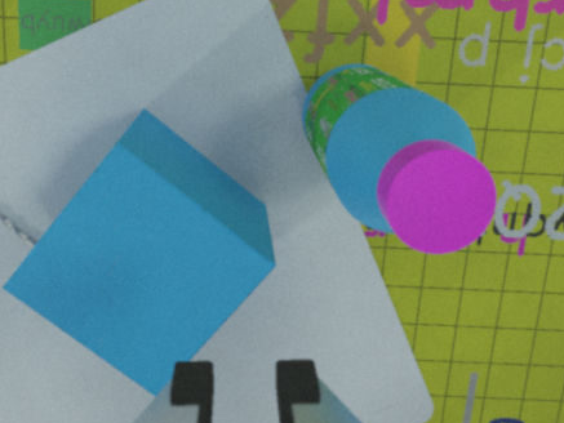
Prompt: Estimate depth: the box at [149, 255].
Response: 25.2 centimeters.

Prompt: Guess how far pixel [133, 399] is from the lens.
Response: 35.9 centimeters.

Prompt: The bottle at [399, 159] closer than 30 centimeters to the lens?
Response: Yes.

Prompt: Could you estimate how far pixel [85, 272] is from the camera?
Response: 25.2 centimeters.

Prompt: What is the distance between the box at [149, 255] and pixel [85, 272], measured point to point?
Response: 2.5 centimeters.

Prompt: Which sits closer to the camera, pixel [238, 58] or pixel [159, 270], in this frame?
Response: Pixel [159, 270].

